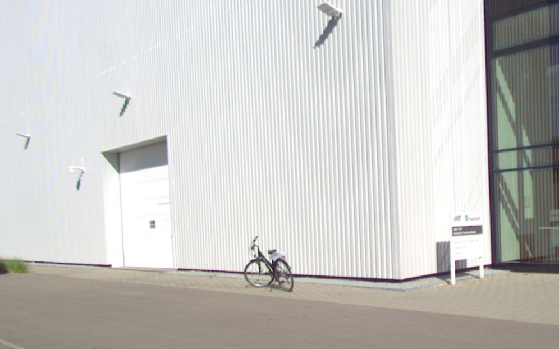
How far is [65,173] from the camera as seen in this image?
25.4 meters

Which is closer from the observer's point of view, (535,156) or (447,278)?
(447,278)

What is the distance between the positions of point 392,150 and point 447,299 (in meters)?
3.56

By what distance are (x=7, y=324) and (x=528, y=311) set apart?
8.97 metres

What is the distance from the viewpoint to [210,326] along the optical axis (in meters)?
8.68

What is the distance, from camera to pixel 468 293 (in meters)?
9.94

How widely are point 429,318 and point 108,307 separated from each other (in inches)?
274

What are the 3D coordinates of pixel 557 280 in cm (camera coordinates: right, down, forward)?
(590, 216, 1113)

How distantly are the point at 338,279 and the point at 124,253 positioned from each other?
1224 cm

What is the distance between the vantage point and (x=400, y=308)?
8892 millimetres

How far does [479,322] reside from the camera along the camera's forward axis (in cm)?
723

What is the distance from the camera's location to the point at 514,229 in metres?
14.6

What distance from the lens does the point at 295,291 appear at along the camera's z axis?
11.9m

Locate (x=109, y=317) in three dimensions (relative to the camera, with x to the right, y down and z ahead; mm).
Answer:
(-3078, 2554, 10456)

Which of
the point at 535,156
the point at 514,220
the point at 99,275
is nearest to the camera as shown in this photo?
the point at 514,220

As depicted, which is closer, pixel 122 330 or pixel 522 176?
pixel 122 330

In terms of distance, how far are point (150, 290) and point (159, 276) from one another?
142 inches

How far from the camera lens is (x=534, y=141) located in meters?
13.1

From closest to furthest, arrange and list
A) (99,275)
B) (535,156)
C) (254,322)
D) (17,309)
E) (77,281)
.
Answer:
(254,322) < (17,309) < (535,156) < (77,281) < (99,275)

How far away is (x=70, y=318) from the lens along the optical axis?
10700 mm

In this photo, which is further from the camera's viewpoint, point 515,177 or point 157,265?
point 157,265

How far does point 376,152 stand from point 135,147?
12.1 metres

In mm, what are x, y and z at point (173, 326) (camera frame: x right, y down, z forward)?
(-1651, 2332, 8890)
